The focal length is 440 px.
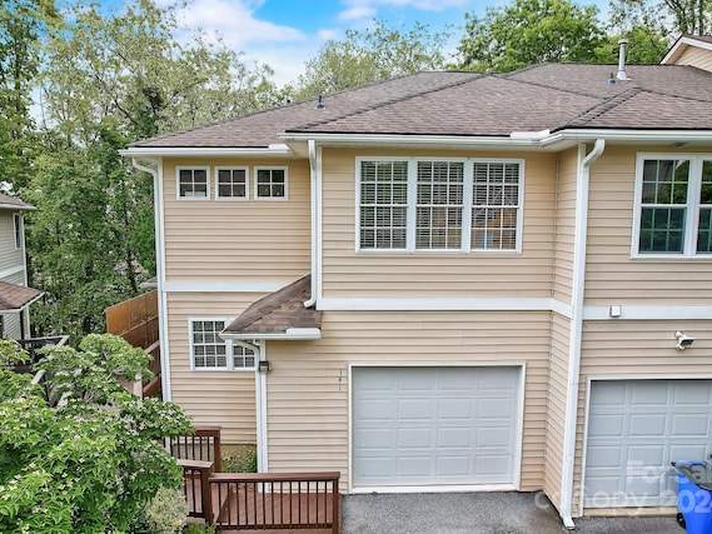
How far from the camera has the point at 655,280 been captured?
6.20 m

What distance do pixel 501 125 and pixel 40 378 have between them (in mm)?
11702

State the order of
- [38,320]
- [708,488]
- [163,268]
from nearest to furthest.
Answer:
[708,488]
[163,268]
[38,320]

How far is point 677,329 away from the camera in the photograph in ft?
20.6

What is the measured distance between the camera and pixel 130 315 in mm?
10515

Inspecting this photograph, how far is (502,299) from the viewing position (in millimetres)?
6722

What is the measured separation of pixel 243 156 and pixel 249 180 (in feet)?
1.57

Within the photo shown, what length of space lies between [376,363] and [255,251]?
351cm

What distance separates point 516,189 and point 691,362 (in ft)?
11.5

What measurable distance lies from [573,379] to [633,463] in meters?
1.78

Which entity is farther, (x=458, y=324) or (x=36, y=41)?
(x=36, y=41)

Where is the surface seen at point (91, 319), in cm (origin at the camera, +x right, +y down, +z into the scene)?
(-835, 166, 1392)

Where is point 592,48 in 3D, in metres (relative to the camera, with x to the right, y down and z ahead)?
(10.82, -10.02, 20.17)

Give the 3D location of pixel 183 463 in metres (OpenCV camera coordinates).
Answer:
(-2.32, 2.64, 5.92)

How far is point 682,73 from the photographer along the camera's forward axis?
935cm

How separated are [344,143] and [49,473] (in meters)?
4.93

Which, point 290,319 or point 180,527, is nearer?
point 180,527

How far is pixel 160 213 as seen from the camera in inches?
337

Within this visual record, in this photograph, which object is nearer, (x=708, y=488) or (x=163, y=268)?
(x=708, y=488)

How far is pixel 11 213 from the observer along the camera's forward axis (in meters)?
14.8

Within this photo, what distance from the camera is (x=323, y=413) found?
6.85 meters

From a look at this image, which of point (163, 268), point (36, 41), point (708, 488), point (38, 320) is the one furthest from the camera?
point (36, 41)

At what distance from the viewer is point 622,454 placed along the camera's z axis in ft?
21.5
